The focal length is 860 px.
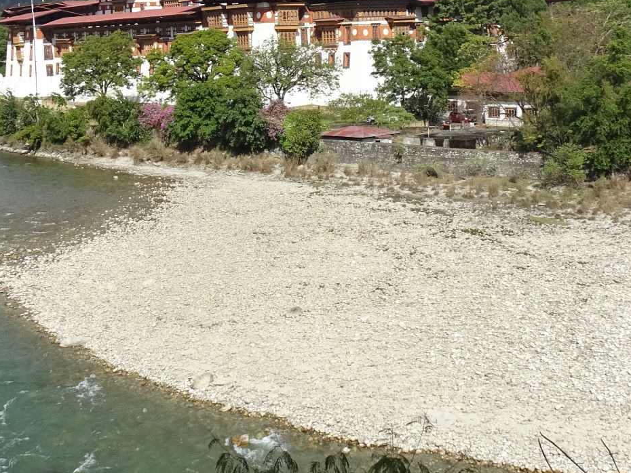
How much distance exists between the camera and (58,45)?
47.5 metres

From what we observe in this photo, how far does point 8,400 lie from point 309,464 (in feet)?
17.0

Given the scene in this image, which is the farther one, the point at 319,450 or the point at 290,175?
the point at 290,175

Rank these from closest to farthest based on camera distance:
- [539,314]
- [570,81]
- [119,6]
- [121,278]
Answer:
[539,314], [121,278], [570,81], [119,6]

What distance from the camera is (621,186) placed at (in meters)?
24.6

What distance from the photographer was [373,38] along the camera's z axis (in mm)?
34582

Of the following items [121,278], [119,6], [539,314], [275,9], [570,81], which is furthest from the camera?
[119,6]

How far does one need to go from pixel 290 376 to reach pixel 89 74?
2943 centimetres

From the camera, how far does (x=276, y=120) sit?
3246 centimetres

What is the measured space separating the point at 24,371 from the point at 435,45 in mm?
22678

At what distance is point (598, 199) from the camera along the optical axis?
948 inches

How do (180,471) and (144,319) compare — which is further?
(144,319)

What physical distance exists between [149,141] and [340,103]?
8307 millimetres

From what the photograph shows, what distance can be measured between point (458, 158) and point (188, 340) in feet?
49.1

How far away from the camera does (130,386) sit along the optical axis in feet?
46.0

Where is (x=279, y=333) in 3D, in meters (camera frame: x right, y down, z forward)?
(-0.65, 1.69, 15.56)

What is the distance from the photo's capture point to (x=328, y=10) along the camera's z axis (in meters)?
35.6

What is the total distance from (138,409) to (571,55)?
67.1ft

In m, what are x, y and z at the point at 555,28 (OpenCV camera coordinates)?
(8.35, -7.30, 29.75)

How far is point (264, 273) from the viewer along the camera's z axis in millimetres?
18834

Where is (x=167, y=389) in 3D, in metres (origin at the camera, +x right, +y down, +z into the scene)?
(-2.34, 2.40, 13.79)

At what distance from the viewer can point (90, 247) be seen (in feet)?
70.4

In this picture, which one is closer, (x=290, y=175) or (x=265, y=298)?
(x=265, y=298)
